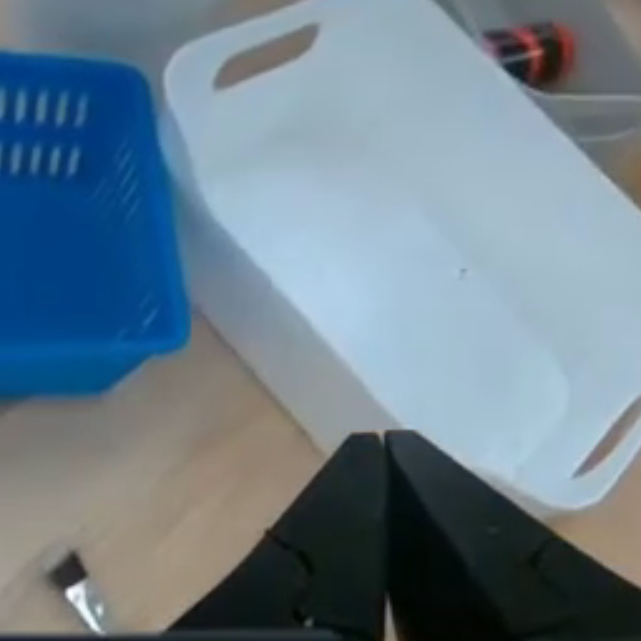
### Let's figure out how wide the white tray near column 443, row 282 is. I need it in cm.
Roughly 19.8 cm

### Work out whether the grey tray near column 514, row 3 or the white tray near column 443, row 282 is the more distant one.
The grey tray

